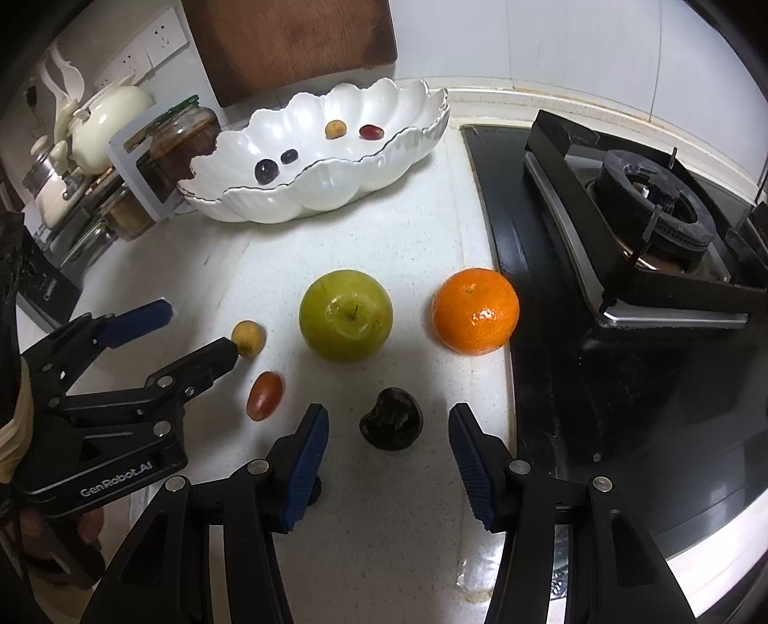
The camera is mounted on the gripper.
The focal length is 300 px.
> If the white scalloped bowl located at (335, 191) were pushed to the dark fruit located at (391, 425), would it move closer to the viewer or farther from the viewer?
closer
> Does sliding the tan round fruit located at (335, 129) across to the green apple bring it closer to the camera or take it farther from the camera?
closer
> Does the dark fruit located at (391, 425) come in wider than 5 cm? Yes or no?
no
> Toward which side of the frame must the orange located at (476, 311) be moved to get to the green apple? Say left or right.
left
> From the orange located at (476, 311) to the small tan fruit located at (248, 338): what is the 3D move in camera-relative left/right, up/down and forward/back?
left 12.6 cm / down 1.4 cm / forward 3.6 cm
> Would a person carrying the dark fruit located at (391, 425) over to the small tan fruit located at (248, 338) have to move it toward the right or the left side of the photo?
left
